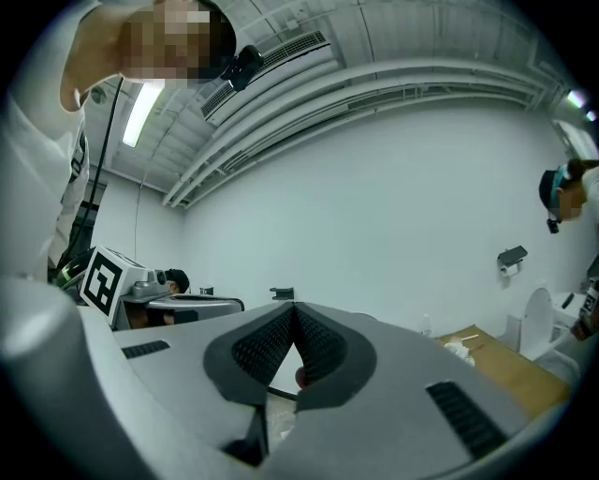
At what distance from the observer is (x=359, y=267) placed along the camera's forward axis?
0.893 metres

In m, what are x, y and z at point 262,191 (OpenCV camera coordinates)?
(-0.373, -0.473, 1.440)

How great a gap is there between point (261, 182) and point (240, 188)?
35.3 centimetres

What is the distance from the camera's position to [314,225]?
1107 millimetres

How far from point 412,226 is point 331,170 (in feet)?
2.506

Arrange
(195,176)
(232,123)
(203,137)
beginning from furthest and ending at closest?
1. (195,176)
2. (203,137)
3. (232,123)

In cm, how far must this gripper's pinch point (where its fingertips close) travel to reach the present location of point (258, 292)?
125.7

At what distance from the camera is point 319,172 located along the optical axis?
3.861 ft

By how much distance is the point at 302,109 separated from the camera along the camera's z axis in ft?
3.172

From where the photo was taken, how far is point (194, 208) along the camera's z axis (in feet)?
7.177

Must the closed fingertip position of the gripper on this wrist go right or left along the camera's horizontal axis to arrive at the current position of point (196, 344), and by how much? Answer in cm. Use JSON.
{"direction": "left", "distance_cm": 3.9}

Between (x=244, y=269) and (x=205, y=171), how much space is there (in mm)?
1341

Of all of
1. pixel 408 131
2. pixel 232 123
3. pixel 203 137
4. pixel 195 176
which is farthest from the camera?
pixel 195 176

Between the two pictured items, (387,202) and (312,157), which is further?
(312,157)

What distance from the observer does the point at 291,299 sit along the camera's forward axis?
106.2cm

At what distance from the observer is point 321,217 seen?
109.1 cm

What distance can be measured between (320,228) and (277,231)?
39.9 cm

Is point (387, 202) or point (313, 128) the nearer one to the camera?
point (387, 202)

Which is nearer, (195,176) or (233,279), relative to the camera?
(233,279)

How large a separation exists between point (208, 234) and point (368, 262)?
196.0 centimetres

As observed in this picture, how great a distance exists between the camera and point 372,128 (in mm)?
1011

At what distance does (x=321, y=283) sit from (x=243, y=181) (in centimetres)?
147.7

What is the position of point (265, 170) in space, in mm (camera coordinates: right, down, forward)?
(-365, -747, 1492)

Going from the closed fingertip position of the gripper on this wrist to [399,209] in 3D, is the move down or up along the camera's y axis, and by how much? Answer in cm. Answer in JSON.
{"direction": "up", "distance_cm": 23.5}

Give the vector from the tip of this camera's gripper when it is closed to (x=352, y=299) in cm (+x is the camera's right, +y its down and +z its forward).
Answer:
(37.7, 37.5, 76.5)

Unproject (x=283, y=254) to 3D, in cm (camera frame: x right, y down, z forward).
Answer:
(-12.3, 15.5, 118.4)

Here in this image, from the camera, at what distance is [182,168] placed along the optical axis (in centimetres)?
172.9
